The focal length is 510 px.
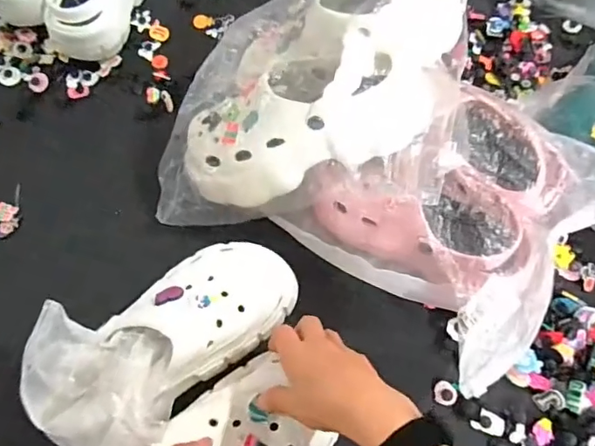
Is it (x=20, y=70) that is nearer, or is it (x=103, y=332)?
(x=103, y=332)

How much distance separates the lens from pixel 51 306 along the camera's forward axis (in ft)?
1.580

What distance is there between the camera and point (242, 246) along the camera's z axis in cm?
54.4

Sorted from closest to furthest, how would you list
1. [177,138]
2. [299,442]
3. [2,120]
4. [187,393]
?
1. [299,442]
2. [187,393]
3. [177,138]
4. [2,120]

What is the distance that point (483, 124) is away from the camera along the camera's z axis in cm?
51.1

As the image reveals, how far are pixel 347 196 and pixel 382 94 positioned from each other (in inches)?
4.41

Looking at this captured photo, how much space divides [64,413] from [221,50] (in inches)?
15.41

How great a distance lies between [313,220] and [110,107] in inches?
12.45

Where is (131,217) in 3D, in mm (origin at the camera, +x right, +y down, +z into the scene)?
(-220, -8, 677)

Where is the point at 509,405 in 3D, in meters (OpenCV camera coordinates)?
(0.210, 0.179, 0.528)

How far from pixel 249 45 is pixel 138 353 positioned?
1.099 ft

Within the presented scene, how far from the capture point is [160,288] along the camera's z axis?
505mm

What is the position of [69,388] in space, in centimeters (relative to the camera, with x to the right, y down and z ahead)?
(-19.3, 13.8, 44.4)

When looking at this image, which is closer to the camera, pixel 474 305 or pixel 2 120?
pixel 474 305

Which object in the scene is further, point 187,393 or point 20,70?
point 20,70

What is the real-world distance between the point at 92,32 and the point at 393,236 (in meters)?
0.448

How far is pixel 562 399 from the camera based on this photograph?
1.693ft

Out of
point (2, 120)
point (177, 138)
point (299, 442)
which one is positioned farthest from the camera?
point (2, 120)

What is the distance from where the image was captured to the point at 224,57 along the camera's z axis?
0.564m

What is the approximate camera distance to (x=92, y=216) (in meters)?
0.663

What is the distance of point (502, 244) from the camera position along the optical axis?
0.468 meters

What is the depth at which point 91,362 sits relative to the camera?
1.497 feet

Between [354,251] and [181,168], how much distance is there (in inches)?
8.55
